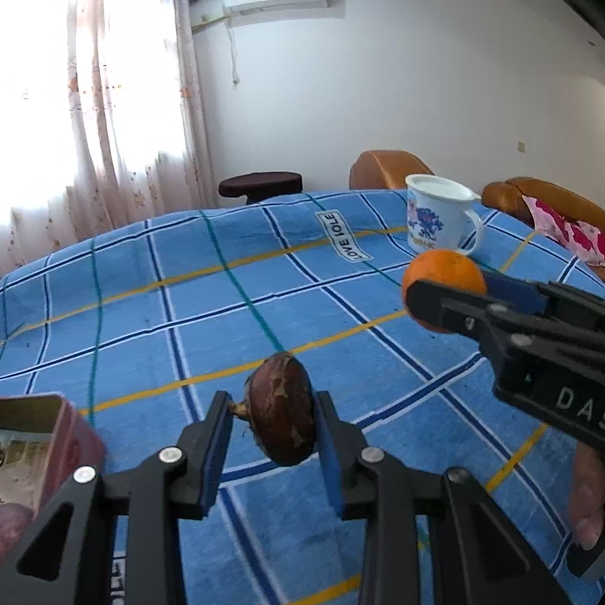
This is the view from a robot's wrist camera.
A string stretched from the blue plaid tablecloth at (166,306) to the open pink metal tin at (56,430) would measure 18.8 centimetres.
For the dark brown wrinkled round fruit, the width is 3.6 centimetres.
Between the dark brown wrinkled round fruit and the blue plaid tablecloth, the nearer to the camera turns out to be the dark brown wrinkled round fruit.
